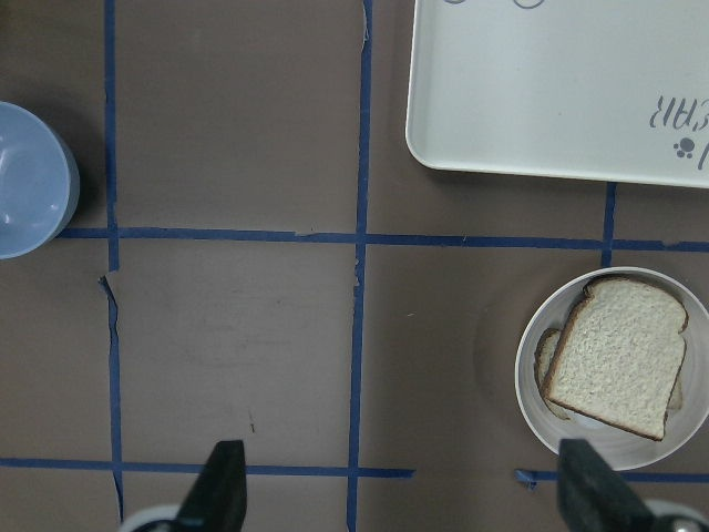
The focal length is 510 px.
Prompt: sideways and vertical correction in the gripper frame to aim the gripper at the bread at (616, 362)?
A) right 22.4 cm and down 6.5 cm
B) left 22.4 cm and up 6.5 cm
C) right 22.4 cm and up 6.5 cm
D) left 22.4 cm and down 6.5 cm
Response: A)

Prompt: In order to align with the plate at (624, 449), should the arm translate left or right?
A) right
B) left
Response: A)

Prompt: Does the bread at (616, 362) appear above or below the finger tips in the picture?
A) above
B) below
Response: A)

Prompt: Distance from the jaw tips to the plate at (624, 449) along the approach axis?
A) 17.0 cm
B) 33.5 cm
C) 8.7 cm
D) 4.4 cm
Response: B)

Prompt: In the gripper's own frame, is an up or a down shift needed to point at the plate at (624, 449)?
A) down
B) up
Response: A)

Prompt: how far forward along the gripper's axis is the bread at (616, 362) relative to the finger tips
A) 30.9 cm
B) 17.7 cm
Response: A)

